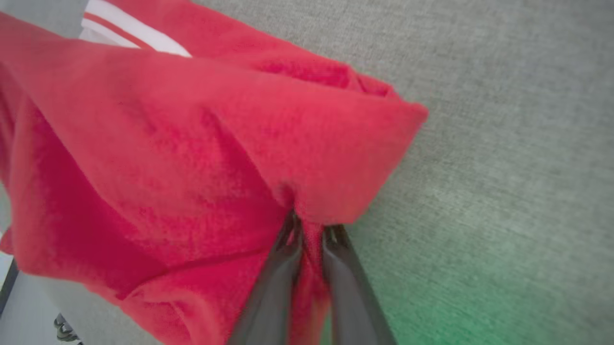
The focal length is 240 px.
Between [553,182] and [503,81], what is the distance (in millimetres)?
39

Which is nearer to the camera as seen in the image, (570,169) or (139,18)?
(570,169)

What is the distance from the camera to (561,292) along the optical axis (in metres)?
0.071

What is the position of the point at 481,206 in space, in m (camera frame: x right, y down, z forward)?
(0.060, 0.012, 0.080)

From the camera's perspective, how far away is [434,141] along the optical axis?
0.087 metres

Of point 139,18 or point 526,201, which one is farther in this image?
point 139,18

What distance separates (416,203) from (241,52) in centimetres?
10.2

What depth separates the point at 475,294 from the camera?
7.8 cm

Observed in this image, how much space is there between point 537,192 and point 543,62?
0.155 feet

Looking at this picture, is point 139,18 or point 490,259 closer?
point 490,259

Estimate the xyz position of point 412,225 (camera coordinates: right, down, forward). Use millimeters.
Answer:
(39, 20, 87)

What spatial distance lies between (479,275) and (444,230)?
0.018m

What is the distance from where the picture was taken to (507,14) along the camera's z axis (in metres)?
0.087

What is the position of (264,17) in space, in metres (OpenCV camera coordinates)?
(-0.021, -0.077, 0.118)

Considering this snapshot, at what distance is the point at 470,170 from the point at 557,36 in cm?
5.9

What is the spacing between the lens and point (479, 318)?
77mm

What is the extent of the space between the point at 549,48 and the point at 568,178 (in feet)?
0.156

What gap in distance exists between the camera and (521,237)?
7.6 cm

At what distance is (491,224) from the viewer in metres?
0.079

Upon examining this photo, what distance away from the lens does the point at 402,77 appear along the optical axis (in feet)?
0.309

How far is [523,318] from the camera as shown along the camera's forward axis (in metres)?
0.073
